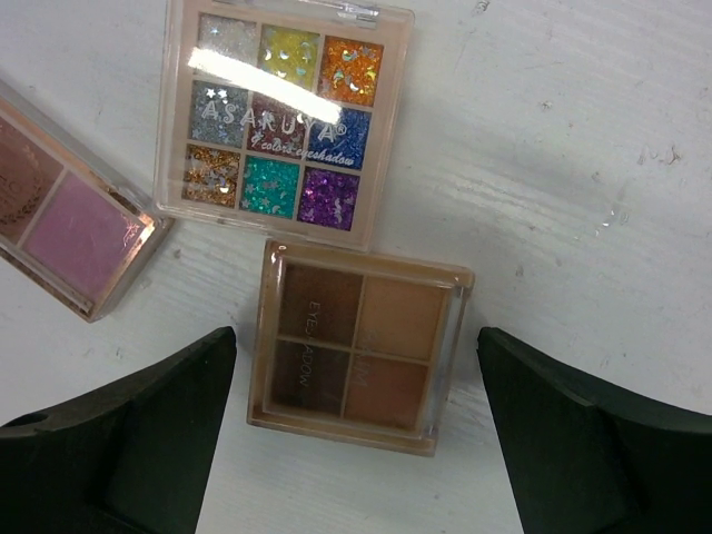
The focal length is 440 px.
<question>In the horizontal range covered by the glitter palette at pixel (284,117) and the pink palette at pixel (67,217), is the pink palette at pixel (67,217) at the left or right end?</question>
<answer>Left.</answer>
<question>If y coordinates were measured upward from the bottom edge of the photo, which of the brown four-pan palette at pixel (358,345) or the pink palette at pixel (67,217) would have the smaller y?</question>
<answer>The brown four-pan palette.</answer>
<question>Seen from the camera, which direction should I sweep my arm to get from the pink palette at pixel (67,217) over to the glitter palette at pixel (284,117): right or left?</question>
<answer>Right.</answer>
